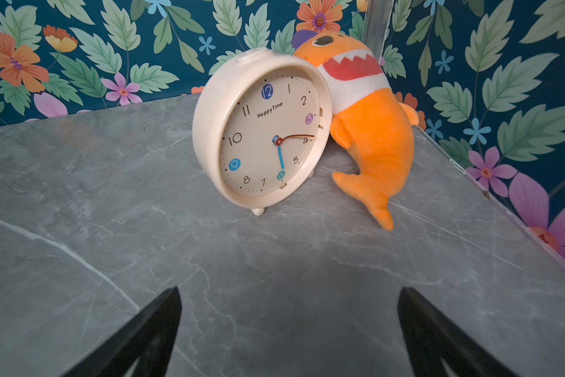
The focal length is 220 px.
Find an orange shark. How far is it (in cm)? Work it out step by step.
Location: (370, 128)
Edge pixels: (339, 34), (391, 197)
Size in pixels = √((391 - 339)² + (197 - 34)²) = 171 px
Real size ≈ 17.5 cm
Distance from the camera = focal length · real size / size in pixels = 220 · 17.5 / 171 = 22.5 cm
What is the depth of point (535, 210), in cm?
24.2
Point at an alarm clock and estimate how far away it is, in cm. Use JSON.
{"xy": [263, 112], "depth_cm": 16.9}
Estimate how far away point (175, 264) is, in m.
0.191
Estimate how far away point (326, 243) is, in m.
0.197
